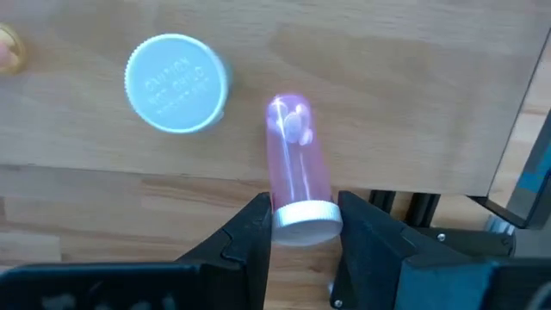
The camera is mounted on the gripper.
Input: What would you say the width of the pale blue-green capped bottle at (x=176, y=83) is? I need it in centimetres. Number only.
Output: 2.7
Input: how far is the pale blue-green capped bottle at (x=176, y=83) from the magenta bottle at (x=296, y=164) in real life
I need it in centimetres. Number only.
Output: 5.2
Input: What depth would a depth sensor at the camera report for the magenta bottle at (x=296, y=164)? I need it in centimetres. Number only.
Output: 10.7
